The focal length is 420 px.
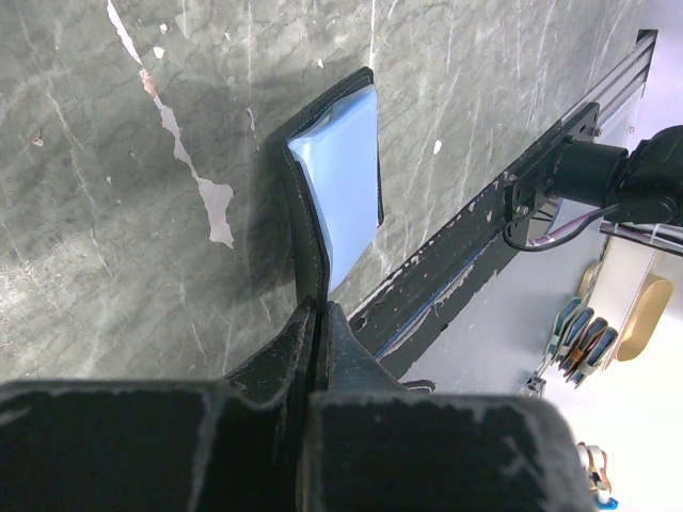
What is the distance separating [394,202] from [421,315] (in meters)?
0.122

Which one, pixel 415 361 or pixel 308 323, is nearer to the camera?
pixel 308 323

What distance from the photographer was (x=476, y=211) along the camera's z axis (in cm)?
38.0

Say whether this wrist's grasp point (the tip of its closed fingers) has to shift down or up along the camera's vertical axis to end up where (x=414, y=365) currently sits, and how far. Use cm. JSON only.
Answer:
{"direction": "down", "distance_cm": 8.3}

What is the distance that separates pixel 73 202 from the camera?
15.5 centimetres

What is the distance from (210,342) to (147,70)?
13.5cm

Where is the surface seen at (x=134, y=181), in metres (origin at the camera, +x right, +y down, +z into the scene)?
(-0.083, -0.031, 0.168)

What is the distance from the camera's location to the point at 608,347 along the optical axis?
26.97 inches

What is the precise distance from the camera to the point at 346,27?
0.698 feet

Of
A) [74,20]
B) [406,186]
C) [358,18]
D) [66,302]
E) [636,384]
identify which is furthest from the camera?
[636,384]

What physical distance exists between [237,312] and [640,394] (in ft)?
3.194

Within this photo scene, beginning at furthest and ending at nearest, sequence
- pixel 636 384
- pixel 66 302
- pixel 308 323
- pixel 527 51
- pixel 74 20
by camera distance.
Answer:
pixel 636 384, pixel 527 51, pixel 66 302, pixel 74 20, pixel 308 323

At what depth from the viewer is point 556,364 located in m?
0.775

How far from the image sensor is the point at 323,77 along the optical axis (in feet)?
0.702

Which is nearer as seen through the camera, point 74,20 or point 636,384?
point 74,20

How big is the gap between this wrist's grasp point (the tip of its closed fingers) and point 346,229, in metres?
0.079

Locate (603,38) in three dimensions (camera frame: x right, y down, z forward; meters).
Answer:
(0.287, -0.240, 0.451)

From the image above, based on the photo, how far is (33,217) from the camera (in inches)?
5.84

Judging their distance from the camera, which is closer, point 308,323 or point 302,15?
point 308,323

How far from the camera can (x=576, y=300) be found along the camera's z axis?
755 mm

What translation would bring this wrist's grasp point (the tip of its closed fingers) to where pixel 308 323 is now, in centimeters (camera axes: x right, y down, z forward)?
(-1.0, -0.1, -3.3)

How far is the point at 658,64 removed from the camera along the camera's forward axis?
586 millimetres

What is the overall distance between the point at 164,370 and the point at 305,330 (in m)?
0.133

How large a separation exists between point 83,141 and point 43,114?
1.4 cm

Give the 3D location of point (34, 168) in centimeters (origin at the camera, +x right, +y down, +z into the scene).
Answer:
(-10.6, -3.2, 14.4)

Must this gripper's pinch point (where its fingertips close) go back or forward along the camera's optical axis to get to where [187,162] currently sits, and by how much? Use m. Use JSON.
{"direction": "forward", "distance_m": 0.031}

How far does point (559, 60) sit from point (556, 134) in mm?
78
